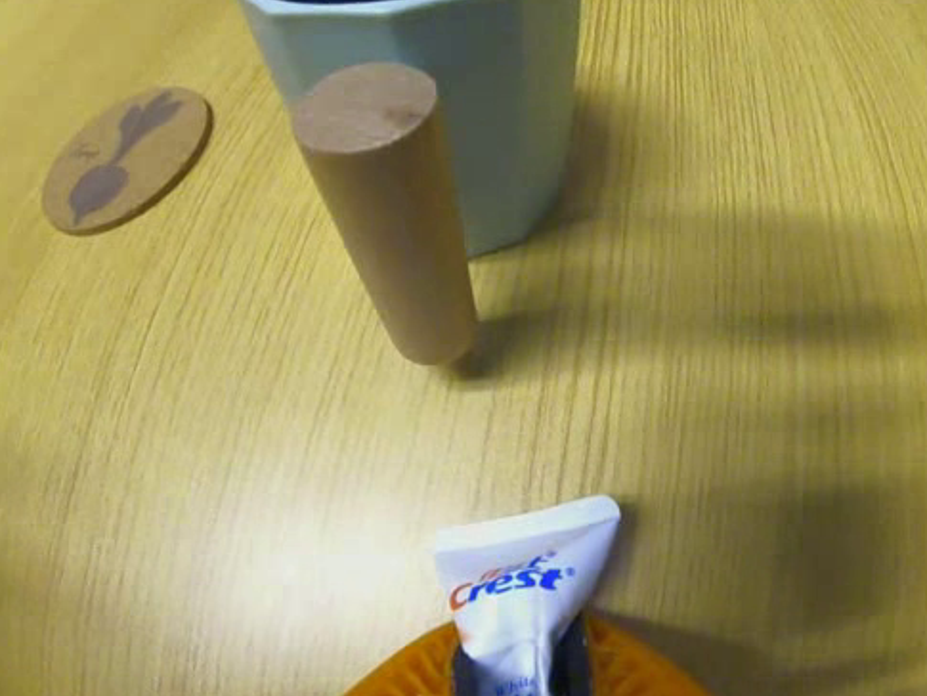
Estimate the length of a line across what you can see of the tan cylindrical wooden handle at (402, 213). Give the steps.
Real span ≈ 1.8 cm
Edge pixels: (336, 226), (455, 204)
Apparent span = √((455 - 336)² + (226 - 204)²) = 121 px
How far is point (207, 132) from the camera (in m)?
0.193
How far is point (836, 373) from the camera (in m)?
0.156
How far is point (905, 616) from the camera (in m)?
0.130
